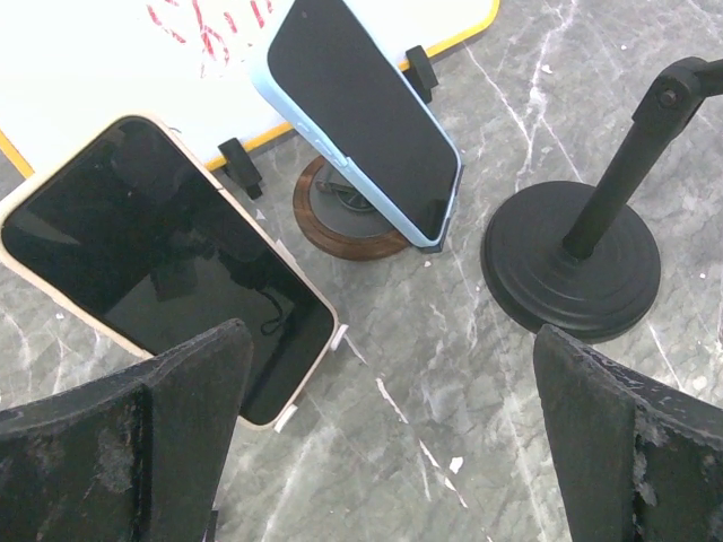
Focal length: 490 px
Input: how far are the fingertips from the blue-cased phone at (369, 112)? Answer in inches. Return JSON.
Output: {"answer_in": 5.8}
Input: How big is the sideways gap from the hand to the round wooden stand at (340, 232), and which way? Answer in inches. Return JSON. Count right as positive.
Output: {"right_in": -1.6}
Input: Is the cream-cased phone at (159, 267) to the gripper's left or to its right? Return JSON.
Output: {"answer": "left"}
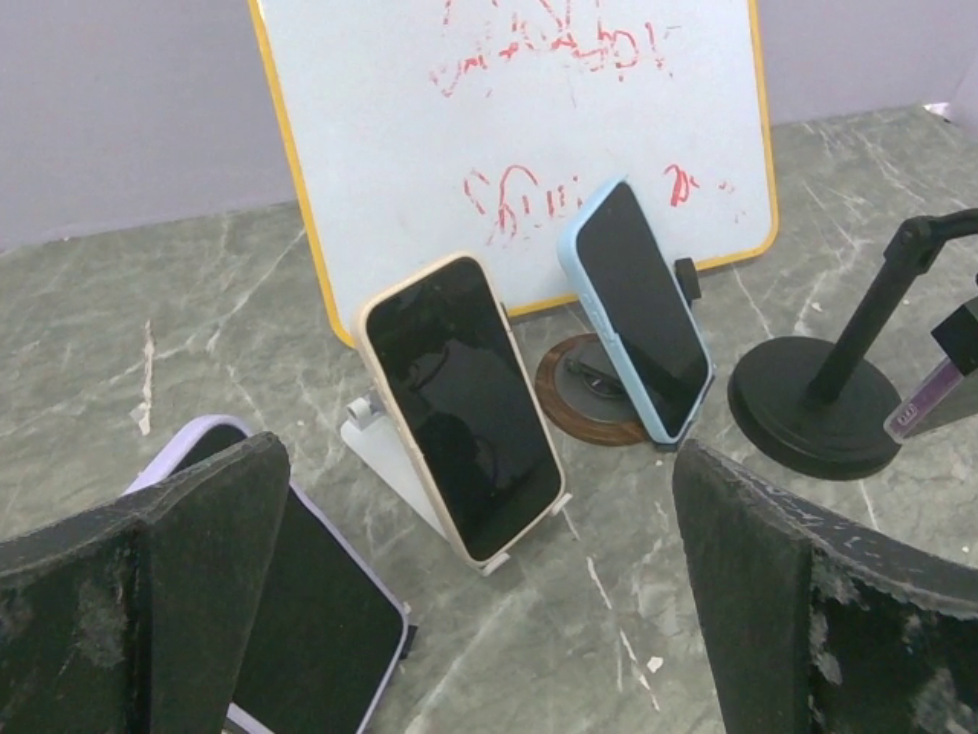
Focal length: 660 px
Input: how far are the fingertips from the cream-cased phone at (463, 404)? Answer in inches. Return JSON.
Output: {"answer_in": 6.8}
Input: How big is the sideways gap from the hand to the round brown stand at (570, 384), and which way? Answer in inches. Return JSON. Use signs: + is right.
Output: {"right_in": 1.8}
Input: Is the lilac-cased phone at (320, 613) to the gripper's left or to its right? Return JSON.
Output: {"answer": "left"}
